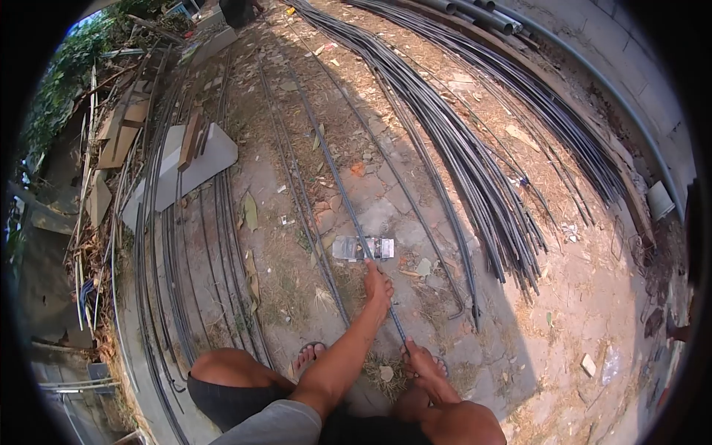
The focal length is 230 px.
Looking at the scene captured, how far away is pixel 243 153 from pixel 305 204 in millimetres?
421

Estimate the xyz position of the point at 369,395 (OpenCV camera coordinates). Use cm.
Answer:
(4.6, 47.4, 55.3)

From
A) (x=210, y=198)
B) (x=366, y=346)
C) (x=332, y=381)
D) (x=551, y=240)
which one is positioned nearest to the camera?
(x=332, y=381)

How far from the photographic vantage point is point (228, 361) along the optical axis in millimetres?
257

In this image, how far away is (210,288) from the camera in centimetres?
72.8

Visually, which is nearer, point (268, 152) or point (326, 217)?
point (326, 217)

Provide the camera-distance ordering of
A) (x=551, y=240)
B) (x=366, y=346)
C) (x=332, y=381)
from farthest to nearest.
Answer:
(x=551, y=240) > (x=366, y=346) > (x=332, y=381)

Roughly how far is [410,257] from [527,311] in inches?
18.00

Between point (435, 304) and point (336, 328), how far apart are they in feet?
0.99

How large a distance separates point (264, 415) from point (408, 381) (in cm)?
45.6

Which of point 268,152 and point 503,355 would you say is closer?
point 503,355

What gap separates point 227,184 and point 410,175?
0.74 m

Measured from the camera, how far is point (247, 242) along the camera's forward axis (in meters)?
0.76

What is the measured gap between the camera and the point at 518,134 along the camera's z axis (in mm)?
718

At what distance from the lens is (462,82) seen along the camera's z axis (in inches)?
32.94

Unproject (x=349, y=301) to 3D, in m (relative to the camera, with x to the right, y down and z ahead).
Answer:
(-0.014, 0.195, 0.660)

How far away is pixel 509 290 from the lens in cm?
59.1

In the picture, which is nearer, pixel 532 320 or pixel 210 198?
pixel 532 320

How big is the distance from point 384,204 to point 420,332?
41.0 centimetres

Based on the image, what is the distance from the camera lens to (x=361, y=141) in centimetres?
82.8

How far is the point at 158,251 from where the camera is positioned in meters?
0.80

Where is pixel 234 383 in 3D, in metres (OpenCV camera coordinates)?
(-0.158, 0.195, 0.224)

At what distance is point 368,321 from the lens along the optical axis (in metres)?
0.46
